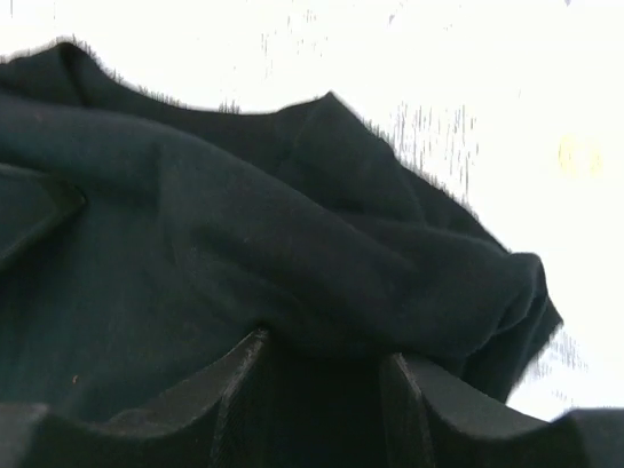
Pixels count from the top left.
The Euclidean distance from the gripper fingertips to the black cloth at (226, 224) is 48 millimetres.
